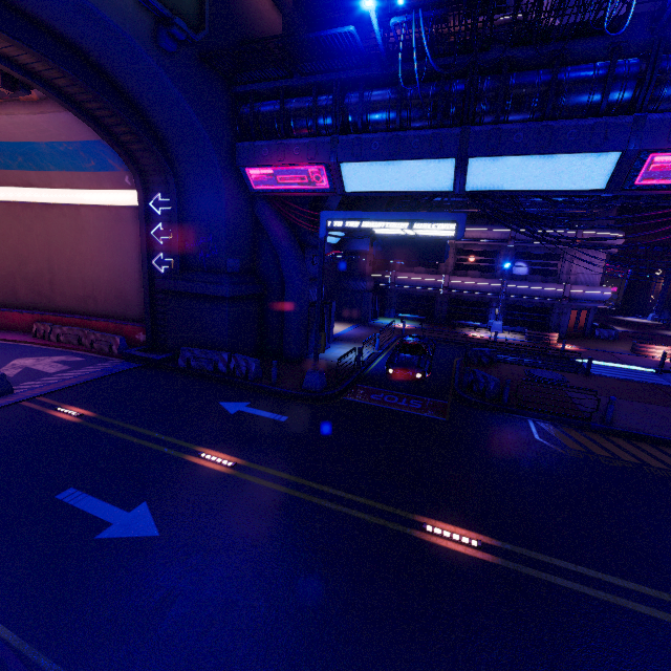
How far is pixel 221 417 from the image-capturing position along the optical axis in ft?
38.6

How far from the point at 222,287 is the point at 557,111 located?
1426 cm

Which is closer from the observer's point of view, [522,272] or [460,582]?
[460,582]

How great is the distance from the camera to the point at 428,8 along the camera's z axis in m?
11.7

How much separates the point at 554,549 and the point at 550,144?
467 inches

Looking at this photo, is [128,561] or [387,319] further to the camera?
[387,319]

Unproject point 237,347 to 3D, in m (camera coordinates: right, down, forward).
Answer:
(-4.96, 0.61, 16.97)

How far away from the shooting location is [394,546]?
6.87m

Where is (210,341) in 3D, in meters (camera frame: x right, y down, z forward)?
(-6.17, 0.28, 16.53)

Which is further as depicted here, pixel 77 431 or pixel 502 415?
pixel 502 415

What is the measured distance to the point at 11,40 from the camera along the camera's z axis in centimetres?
988

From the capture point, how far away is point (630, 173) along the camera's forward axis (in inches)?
434

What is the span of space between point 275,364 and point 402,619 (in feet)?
33.3

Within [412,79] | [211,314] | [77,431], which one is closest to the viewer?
[77,431]

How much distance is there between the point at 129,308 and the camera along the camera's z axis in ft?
63.4

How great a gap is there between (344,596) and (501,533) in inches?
152

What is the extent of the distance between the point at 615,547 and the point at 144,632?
9163 mm

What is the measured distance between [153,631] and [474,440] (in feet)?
32.0

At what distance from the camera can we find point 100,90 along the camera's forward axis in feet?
39.9

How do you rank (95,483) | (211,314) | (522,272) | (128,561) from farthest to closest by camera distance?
(522,272) > (211,314) > (95,483) > (128,561)

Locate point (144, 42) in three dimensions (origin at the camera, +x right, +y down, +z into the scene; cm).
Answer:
(-618, -947, 1084)

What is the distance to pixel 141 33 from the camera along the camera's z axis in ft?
35.1

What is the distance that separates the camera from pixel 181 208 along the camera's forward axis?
1623 cm
